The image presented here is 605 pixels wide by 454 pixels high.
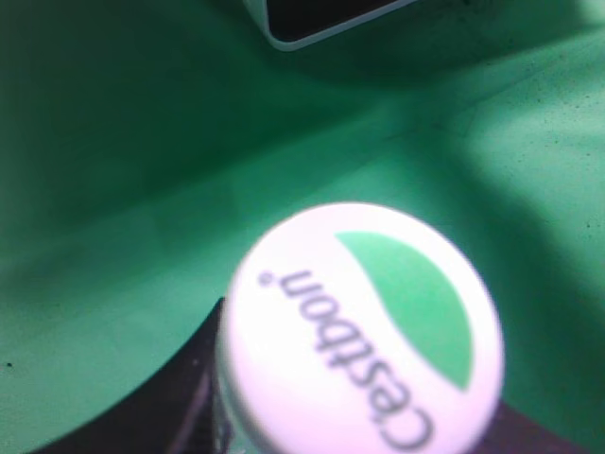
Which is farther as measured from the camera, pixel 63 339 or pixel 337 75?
pixel 337 75

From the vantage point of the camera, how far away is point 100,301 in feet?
1.169

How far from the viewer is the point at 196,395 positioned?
0.243 ft

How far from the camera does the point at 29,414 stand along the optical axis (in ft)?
1.072

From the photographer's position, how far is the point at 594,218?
0.387 metres

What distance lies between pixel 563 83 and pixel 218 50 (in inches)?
12.70

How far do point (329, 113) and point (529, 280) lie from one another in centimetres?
21.6

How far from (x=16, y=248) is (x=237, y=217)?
0.174m

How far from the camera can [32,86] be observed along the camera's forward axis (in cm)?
42.7

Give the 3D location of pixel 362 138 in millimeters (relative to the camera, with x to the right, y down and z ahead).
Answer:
(53, -64, 408)

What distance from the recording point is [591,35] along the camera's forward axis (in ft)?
1.467

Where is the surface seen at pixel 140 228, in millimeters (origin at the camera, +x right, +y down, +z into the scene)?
(-131, 14, 378)

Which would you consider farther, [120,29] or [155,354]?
[120,29]

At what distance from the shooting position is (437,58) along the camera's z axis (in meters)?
0.443

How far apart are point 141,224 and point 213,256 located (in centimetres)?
6.6

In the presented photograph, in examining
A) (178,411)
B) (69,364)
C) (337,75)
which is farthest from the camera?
(337,75)

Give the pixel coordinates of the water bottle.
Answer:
[365, 331]

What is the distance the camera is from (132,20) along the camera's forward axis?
0.458 metres
